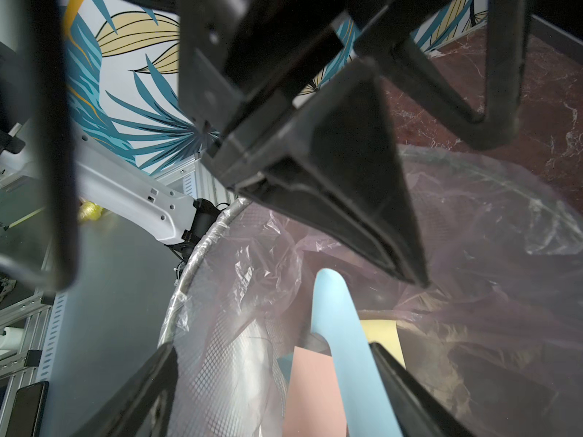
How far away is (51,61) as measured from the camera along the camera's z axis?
0.056 metres

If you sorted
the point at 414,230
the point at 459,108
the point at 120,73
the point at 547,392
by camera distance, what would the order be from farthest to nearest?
1. the point at 120,73
2. the point at 547,392
3. the point at 459,108
4. the point at 414,230

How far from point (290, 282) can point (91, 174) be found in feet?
0.766

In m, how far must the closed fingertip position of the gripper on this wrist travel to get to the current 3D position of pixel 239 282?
0.102

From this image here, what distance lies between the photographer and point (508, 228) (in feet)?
0.455

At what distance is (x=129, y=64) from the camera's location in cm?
44.6

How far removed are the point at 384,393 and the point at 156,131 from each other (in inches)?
25.89

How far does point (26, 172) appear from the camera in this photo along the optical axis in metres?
0.214

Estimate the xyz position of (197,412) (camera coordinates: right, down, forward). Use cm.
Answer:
(-6.1, 11.6, 15.3)

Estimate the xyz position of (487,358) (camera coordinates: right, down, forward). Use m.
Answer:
(0.125, 0.084, 0.172)

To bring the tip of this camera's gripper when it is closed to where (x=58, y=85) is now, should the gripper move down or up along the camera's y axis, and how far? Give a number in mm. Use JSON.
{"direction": "up", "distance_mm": 87}

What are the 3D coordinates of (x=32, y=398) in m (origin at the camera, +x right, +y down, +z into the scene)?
(-0.517, 0.335, 0.444)

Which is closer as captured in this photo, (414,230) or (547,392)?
(414,230)

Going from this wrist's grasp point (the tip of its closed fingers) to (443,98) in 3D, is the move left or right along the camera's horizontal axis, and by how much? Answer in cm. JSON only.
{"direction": "right", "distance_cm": 7.6}

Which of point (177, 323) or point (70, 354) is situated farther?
point (70, 354)

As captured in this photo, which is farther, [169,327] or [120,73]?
[120,73]

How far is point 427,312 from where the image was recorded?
21.3 centimetres

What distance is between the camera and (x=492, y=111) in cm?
10.8

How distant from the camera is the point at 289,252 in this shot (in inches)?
8.54

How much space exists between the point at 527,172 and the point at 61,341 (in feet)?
2.551

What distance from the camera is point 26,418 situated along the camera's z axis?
430mm

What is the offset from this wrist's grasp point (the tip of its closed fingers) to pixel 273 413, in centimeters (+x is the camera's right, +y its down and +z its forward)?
(-0.7, 10.4, 11.2)

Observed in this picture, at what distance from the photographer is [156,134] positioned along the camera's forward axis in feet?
1.889

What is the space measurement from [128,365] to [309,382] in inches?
16.12

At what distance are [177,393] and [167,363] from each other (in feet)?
0.267

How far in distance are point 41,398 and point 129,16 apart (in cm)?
69.3

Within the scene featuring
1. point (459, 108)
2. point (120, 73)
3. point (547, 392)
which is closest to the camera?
point (459, 108)
